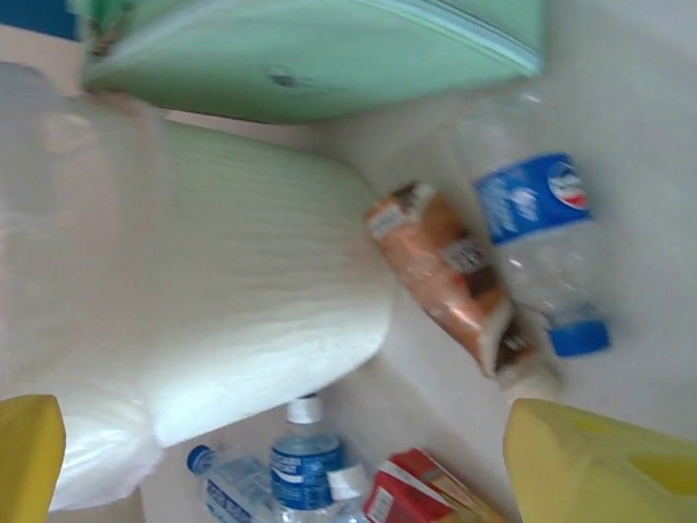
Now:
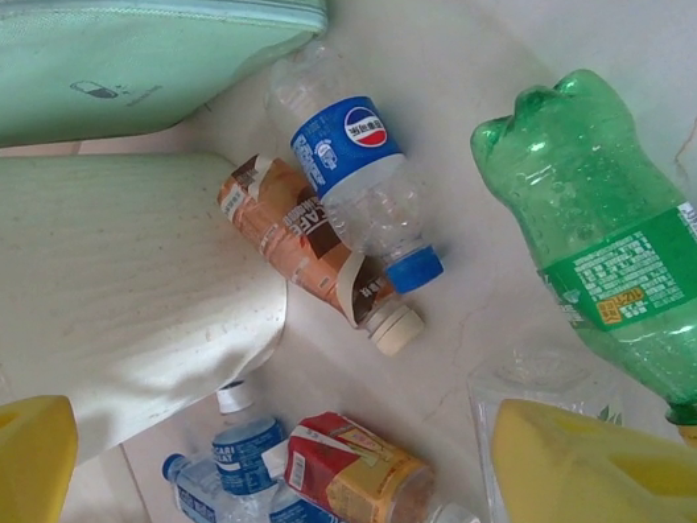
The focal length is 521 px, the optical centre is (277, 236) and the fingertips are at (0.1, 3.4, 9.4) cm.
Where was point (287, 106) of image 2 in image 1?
[485, 143]
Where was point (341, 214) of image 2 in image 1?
[519, 265]
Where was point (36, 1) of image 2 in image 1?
out of view
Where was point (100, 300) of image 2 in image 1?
[251, 290]
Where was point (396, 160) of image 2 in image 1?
[592, 226]
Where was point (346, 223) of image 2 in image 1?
[522, 275]
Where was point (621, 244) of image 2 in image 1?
out of view
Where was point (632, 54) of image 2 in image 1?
out of view
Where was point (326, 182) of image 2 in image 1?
[518, 231]
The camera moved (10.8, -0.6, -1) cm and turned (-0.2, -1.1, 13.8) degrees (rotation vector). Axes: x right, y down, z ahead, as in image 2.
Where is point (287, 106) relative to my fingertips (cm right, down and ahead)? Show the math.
Match in image 1: (485, 143)
Lens distortion: small
Without the rotation = (485, 143) rotated by (0.2, 1.1, -13.8) degrees = (468, 92)
Parallax in x = 468 − 287 = 181 px
Pixels from centre = 468 − 277 = 191 px
Depth = (focal length × move right − pixels from centre × move ahead) / parallax = (521 × 10.8 − 191 × (-1)) / 181 = (5626.8 − (-191)) / 181 = 5817.8 / 181 = 32.1 cm
Right of the camera = (x − centre x) × depth / focal length = (287 − 277) × 32.1 / 521 = 0.6 cm
Down from the camera = (y − centre y) × depth / focal length = (106 − 236) × 32.1 / 521 = -8.0 cm
Offset = (right, down, depth) − fingertips = (0.6, -8.0, 32.1) − (0.1, 3.4, 9.4) = (0.5, -11.4, 22.7) cm
Is that point where the fingertips would close? no
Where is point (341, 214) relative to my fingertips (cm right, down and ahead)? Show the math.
Match in image 1: (519, 265)
Lens distortion: small
Without the rotation = (519, 265) rotated by (0.2, 1.1, -13.8) degrees = (531, 203)
Parallax in x = 531 − 341 = 190 px
Pixels from centre = 531 − 277 = 254 px
Depth = (focal length × move right − pixels from centre × move ahead) / parallax = (521 × 10.8 − 254 × (-1)) / 190 = (5626.8 − (-254)) / 190 = 5880.8 / 190 = 31.0 cm
Right of the camera = (x − centre x) × depth / focal length = (341 − 277) × 31.0 / 521 = 3.8 cm
Down from the camera = (y − centre y) × depth / focal length = (214 − 236) × 31.0 / 521 = -1.3 cm
Offset = (right, down, depth) − fingertips = (3.8, -1.3, 31.0) − (0.1, 3.4, 9.4) = (3.7, -4.7, 21.6) cm
Is that point where the fingertips would close? no
